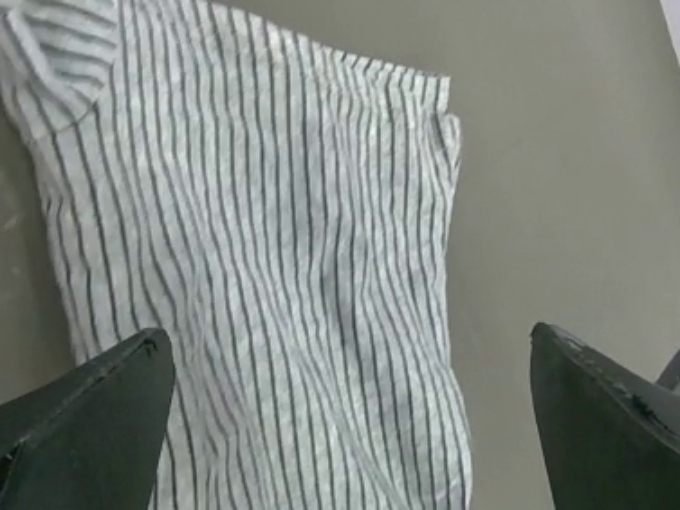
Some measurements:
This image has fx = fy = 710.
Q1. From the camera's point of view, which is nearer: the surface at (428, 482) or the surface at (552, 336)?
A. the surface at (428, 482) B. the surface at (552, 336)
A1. B

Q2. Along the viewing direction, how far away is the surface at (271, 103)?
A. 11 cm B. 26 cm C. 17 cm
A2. B

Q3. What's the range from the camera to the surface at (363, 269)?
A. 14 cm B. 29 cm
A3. B

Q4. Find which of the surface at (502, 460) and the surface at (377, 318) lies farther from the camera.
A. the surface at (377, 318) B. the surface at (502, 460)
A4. B

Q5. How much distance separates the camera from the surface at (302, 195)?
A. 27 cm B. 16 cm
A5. A

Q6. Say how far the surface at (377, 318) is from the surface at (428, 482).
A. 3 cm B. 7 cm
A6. B

